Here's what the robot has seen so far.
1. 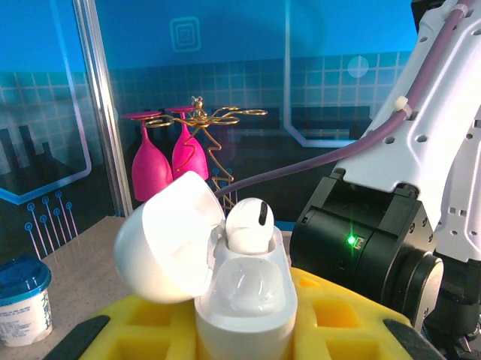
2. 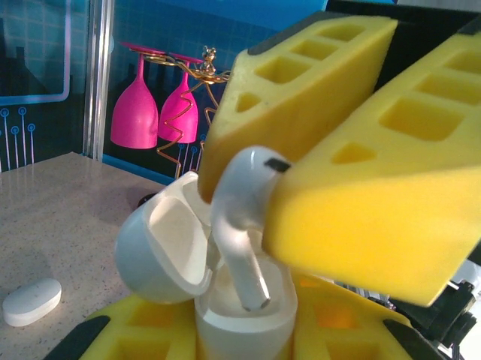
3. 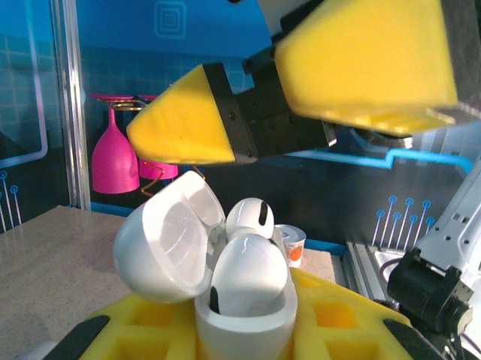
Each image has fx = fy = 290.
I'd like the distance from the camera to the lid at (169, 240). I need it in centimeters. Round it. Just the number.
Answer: 6
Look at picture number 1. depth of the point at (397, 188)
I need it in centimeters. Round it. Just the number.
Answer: 17
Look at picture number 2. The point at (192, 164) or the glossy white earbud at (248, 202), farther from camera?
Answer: point at (192, 164)
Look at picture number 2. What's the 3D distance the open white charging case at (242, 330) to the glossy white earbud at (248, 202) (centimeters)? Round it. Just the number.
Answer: 2
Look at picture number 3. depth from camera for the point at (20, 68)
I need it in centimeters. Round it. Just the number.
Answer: 61
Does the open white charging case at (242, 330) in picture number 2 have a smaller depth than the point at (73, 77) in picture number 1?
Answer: Yes.
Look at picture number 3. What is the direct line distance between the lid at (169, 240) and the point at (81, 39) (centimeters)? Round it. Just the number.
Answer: 82
